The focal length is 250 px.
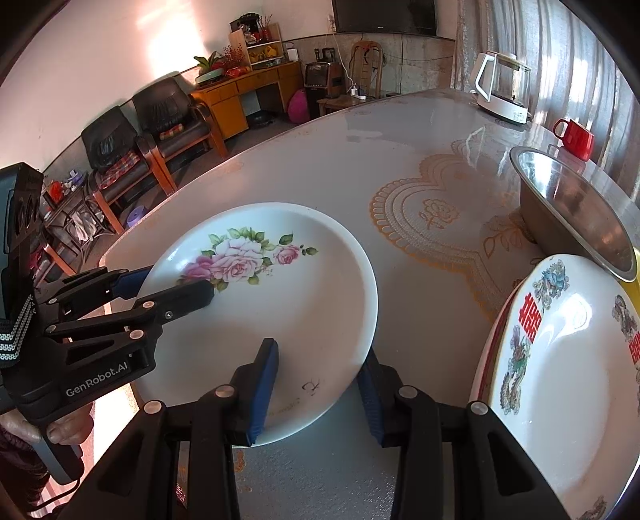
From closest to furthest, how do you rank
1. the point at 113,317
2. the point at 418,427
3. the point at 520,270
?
1. the point at 418,427
2. the point at 113,317
3. the point at 520,270

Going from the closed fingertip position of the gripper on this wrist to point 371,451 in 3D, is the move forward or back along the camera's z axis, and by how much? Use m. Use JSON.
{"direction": "back", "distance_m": 0.031}

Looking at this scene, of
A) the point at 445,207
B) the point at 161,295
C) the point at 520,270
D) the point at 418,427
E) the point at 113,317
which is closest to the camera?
the point at 418,427

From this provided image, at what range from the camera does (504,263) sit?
0.481 feet

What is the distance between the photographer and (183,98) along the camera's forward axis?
70.04 inches

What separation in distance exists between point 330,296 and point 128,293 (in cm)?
14.3

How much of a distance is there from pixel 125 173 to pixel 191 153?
32.79 inches

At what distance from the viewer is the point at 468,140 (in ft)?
0.877

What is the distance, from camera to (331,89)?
184.3 cm

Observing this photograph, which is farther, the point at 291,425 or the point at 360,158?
the point at 360,158

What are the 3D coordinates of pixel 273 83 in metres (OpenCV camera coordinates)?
(-0.447, -2.132, 2.026)

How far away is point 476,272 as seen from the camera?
5.77 inches

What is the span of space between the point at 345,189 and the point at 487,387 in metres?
0.193

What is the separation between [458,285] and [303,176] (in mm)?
178

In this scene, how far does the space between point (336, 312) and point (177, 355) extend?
0.107m

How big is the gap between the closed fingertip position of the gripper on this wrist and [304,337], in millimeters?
11

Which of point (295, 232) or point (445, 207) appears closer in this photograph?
point (295, 232)

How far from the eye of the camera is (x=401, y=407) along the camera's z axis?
7.0 centimetres

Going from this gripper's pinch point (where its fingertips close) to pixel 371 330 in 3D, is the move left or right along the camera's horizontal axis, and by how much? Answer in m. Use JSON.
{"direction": "right", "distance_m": 0.025}

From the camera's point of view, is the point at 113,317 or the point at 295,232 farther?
the point at 295,232

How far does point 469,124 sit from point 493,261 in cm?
33.8

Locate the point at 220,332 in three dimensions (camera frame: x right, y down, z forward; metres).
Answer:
(-0.061, 0.035, 0.149)

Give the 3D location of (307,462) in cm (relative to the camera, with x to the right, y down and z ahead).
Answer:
(-0.3, 9.3, 9.9)

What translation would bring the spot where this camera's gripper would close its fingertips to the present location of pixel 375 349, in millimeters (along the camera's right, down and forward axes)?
(33, 3, 1)

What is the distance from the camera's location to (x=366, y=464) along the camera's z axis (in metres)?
0.095

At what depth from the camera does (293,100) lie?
7.095 feet

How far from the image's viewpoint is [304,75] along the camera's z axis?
2.005 m
